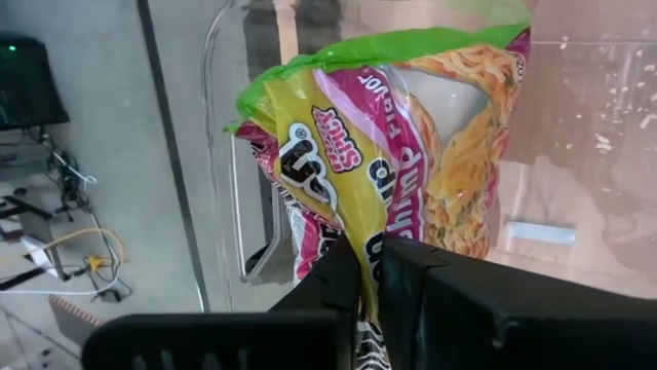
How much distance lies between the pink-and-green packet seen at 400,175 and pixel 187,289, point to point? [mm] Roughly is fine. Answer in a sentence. The Euclidean distance from the pink-and-green packet seen at 400,175 to pixel 187,289 measures 1946 mm.
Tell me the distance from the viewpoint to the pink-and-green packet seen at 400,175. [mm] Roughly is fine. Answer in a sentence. Seen from the camera, the pink-and-green packet seen at 400,175 lies at a depth of 94 mm.
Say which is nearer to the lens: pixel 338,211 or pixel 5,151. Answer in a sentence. Pixel 338,211 and pixel 5,151 differ in depth, and the closer of them is pixel 338,211.
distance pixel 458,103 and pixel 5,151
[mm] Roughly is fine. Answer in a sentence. The vector from pixel 458,103 to pixel 5,151 has a length of 2461 mm.
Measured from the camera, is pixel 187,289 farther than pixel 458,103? Yes.
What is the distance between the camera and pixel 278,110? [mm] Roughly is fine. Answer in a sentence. The estimated depth of pixel 278,110 from the camera is 91 mm.
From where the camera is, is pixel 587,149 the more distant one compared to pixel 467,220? Yes.
